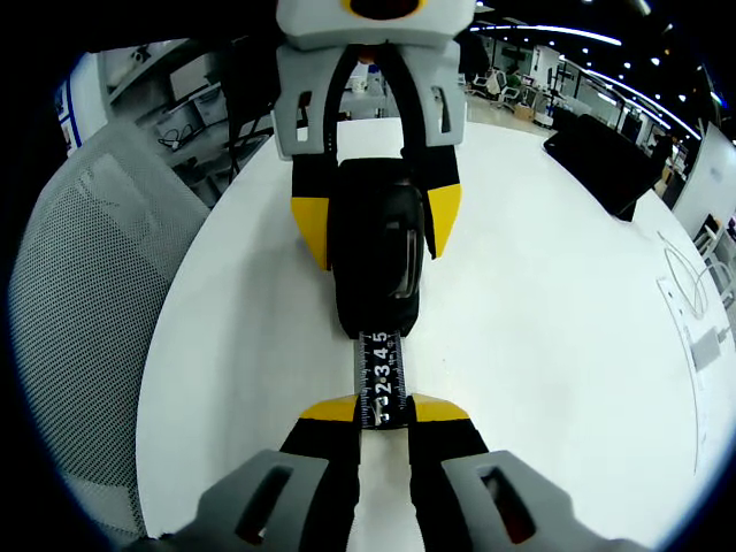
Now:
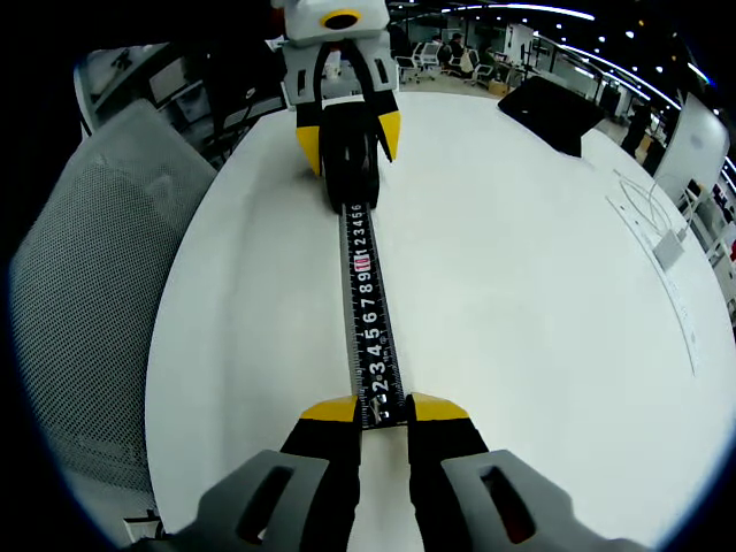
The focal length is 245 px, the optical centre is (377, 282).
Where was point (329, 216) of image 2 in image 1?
[336, 332]
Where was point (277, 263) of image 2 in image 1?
[265, 399]
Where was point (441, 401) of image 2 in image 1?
on the gripper
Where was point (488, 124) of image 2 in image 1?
[537, 173]
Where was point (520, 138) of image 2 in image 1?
[572, 195]
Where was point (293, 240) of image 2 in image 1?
[286, 366]
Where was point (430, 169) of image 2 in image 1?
[478, 253]
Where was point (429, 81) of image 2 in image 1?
hidden
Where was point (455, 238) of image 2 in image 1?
[504, 385]
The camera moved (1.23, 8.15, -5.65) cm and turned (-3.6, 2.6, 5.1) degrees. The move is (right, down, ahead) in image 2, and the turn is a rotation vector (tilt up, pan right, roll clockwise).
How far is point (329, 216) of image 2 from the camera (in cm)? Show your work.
Match in image 1: (336, 332)
Lens distortion: small
Corrected for the turn = (336, 332) rotated by (3.6, -2.6, -5.1) degrees = (329, 320)
Parallax in y = 320 - 216 = 104 px
Pixels from centre = 320 - 282 = 38 px
Depth = (focal length * move down - pixels from centre * move ahead) / parallax = (245 * 8.15 - 38 * (-5.65)) / 104 = (1996.75 - (-214.7)) / 104 = 2211.45 / 104 = 21.3 cm
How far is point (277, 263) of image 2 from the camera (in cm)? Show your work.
Match in image 1: (265, 399)
Lens distortion: too large to triangulate
Estimated depth ~ 17.9 cm
